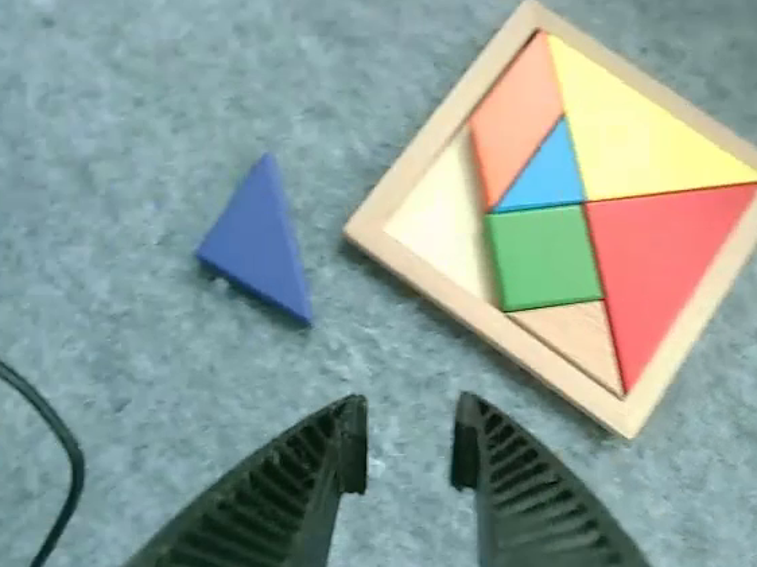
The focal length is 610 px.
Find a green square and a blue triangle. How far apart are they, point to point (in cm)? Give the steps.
Green square: at (542, 244), depth: about 21.4 cm
Blue triangle: at (550, 182), depth: about 21.9 cm
Difference across the image: about 2.3 cm
Depth difference = 21.9 - 21.4 = 0.5 cm
Total distance = sqrt(difference across the image^2 + depth difference^2) = sqrt(2.3^2 + 0.5^2) = 2.4 cm
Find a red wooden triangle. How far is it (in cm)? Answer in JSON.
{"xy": [657, 243], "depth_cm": 21.7}
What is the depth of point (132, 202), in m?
0.22
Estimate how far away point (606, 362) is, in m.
0.21
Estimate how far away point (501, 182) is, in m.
0.22
